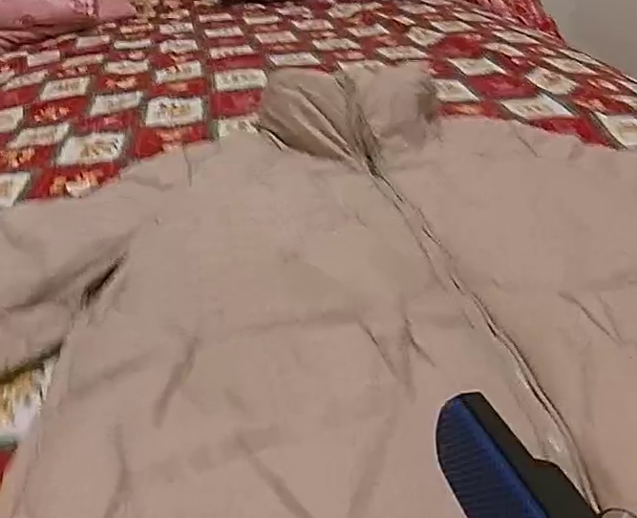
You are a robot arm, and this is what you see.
1. Is the surface at 169,453 farther from the camera than the surface at 377,12? True or false?
false
2. Depth ordering question: the surface at 182,116 in front of the surface at 0,457 relative to the camera? True or false?
false
3. How far is the surface at 188,338 from where the picture was taken (inches)? No need to be exact. Just the number.
12
4. I'd like the distance from the camera to the surface at 70,201. Answer in inches. No need to be exact. Just the number.
18
5. Straight-line distance, the surface at 377,12 to the surface at 169,453 (inches)? No need to be exact. Just the number.
48
6. Would you say the surface at 384,338 sits under 21 inches away from the camera? True or false?
true
